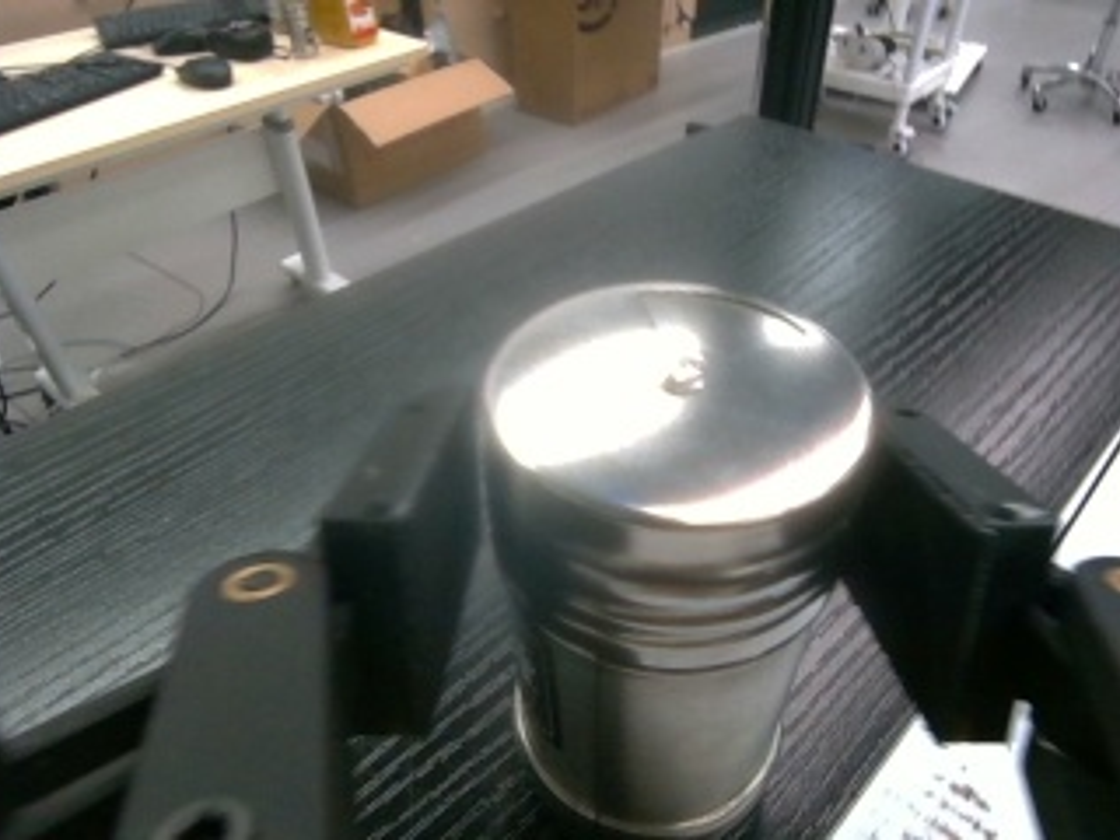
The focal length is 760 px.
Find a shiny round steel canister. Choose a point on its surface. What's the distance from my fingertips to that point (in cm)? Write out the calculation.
Where the fingertips would meet: pixel (643, 471), depth ≈ 11.4 cm
Shiny round steel canister: pixel (677, 526), depth ≈ 5.7 cm
Ahead = object depth − fingertip depth = 5.7 − 11.4 = -5.7 cm
Right of the fingertips ≈ -0.2 cm
Down from the fingertips ≈ 0.0 cm
Distance = √(ahead² + right² + down²) = √((-5.7)² + (-0.2)² + 0.0²) = 5.7 cm
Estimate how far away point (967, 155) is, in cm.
244.7
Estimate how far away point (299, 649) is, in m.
0.062
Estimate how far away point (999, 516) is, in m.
0.070
